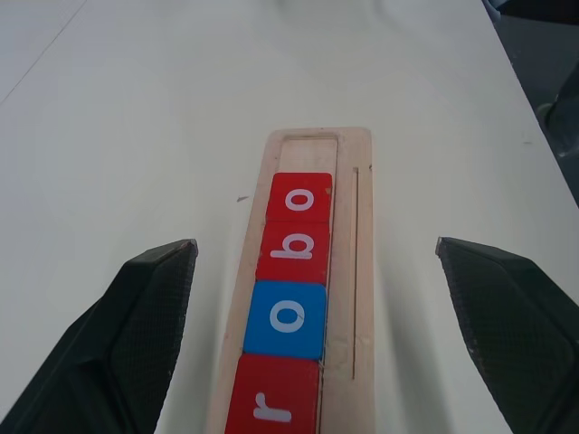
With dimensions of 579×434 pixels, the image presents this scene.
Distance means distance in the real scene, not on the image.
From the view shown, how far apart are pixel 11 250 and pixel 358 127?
206mm

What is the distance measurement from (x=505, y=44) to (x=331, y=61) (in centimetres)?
11.8

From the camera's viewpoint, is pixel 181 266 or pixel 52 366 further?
pixel 181 266

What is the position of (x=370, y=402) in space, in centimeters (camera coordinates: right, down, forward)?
(2.8, 6.5, 12.4)

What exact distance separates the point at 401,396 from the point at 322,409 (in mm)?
30

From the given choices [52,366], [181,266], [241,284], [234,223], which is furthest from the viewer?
[234,223]

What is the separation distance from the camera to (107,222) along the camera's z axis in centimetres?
19.6

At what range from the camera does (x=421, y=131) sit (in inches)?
7.92

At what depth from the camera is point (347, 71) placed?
0.242 meters

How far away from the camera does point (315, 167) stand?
0.192 meters

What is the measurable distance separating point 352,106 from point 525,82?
10.7 centimetres

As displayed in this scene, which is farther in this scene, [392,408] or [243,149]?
[243,149]

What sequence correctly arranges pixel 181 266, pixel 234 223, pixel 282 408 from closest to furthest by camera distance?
pixel 181 266, pixel 282 408, pixel 234 223

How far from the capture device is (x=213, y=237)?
0.594ft

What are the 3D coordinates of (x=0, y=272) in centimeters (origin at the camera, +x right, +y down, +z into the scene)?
(-15.3, 2.9, 18.6)

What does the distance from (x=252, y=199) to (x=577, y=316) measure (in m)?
0.150

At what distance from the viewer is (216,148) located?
0.217 meters

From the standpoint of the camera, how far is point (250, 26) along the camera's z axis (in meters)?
0.295

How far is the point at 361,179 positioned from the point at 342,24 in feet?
0.537

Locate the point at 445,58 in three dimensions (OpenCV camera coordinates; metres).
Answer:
(0.105, -0.109, 0.238)

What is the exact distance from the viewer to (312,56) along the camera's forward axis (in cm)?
25.9

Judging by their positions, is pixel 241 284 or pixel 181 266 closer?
pixel 181 266

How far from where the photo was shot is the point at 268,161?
7.87 inches
